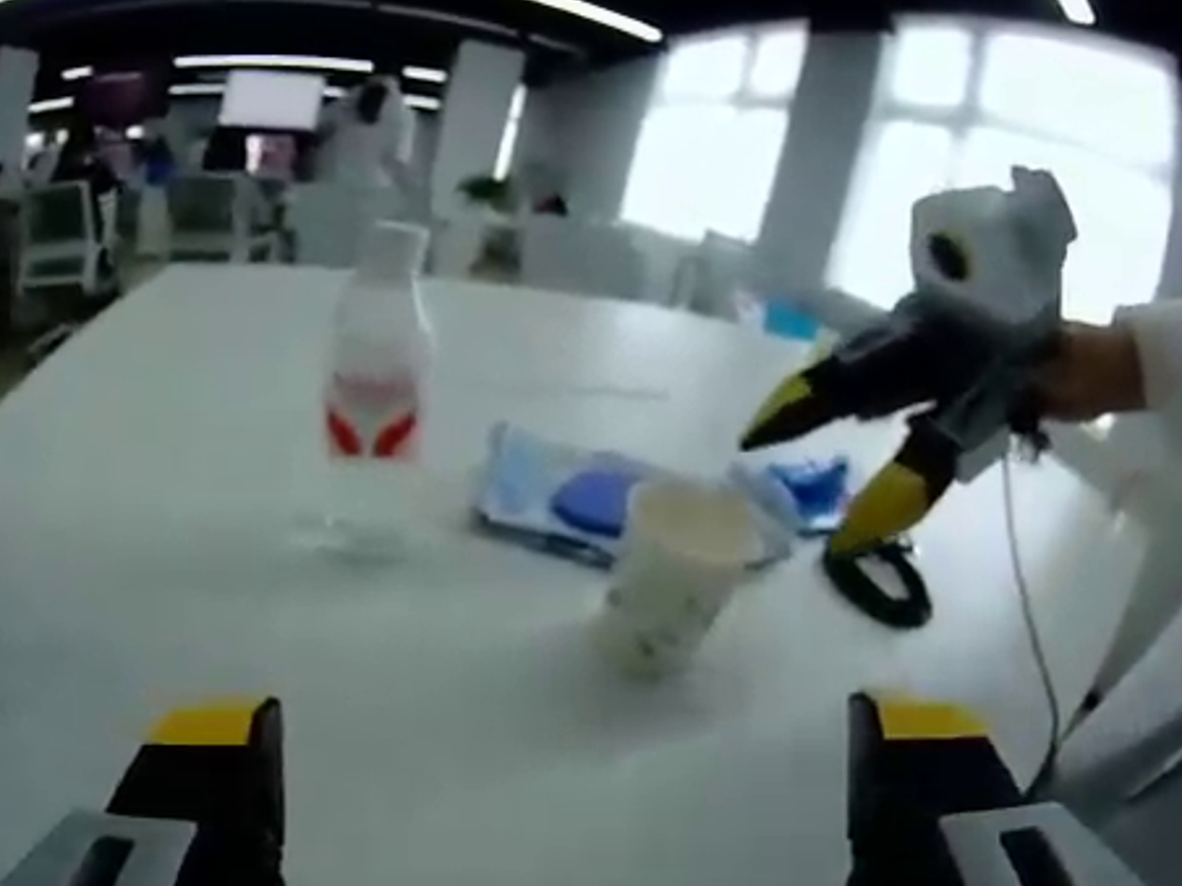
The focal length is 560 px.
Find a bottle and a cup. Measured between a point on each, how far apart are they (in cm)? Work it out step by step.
Bottle: pixel (383, 335), depth ≈ 24.5 cm
Cup: pixel (691, 531), depth ≈ 24.6 cm
Difference across the image ≈ 16.8 cm
Depth difference = 24.6 - 24.5 = 0.1 cm
Distance = √(difference across the image² + depth difference²) = √(16.8² + 0.1²) = 16.8 cm
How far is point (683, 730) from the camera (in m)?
0.24
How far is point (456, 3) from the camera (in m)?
3.67
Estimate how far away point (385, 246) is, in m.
0.23
